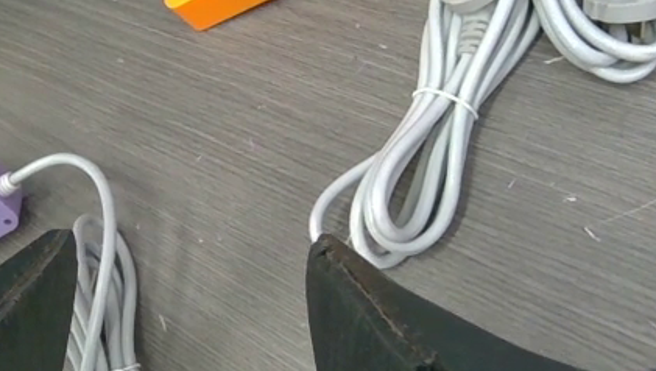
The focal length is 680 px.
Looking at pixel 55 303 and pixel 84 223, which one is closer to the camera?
pixel 55 303

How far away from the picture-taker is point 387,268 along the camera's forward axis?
0.344 m

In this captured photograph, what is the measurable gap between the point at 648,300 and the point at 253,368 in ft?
0.592

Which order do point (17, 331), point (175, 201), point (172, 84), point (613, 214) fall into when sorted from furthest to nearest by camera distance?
point (172, 84) → point (175, 201) → point (613, 214) → point (17, 331)

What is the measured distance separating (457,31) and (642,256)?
131mm

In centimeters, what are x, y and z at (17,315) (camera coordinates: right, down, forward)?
(-4.8, 2.0, 9.8)

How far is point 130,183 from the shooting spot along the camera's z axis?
40.8cm

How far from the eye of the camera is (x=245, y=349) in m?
0.353

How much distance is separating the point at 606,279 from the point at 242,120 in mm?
202

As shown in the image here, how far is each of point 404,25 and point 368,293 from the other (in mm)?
299

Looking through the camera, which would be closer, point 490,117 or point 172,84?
point 490,117

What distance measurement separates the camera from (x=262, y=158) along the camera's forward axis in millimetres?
385

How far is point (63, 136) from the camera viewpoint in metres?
0.436

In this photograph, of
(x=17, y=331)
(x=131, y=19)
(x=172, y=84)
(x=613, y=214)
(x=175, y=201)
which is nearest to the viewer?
(x=17, y=331)

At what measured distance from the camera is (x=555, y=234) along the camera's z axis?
328 millimetres

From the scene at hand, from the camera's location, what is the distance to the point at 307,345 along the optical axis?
34.4 centimetres

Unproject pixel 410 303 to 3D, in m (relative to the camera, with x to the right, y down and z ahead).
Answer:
(0.012, 0.018, 0.106)

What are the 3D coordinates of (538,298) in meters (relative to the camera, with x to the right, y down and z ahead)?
(0.091, 0.050, 0.322)

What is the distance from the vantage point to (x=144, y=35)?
1.448 ft

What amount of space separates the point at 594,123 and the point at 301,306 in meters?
0.164

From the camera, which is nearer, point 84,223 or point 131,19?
point 84,223

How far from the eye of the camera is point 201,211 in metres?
0.386

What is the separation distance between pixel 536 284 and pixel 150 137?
233mm
